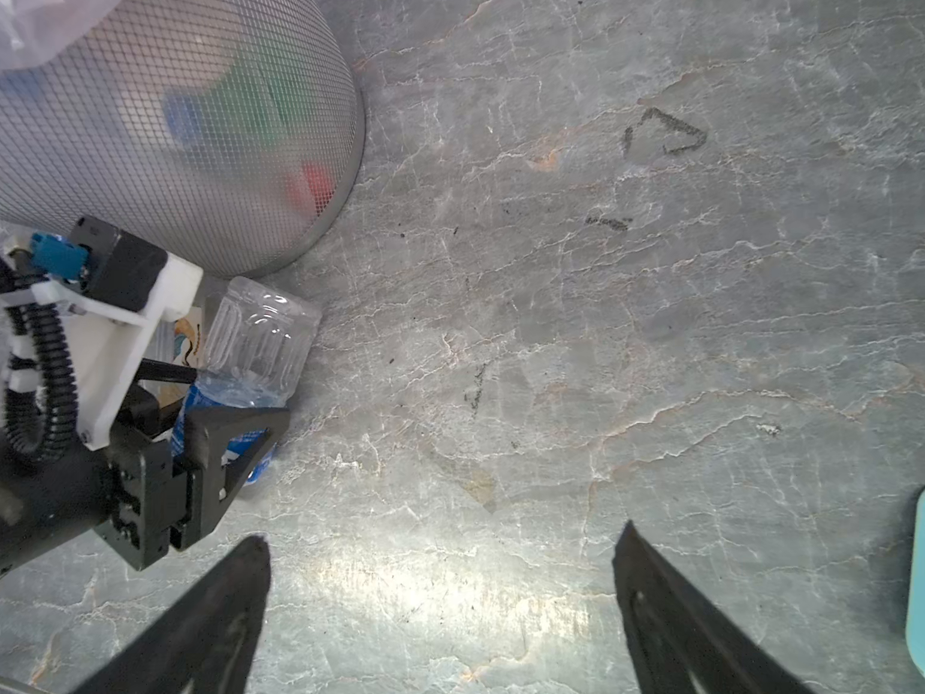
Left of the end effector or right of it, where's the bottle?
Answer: It's left for the bottle.
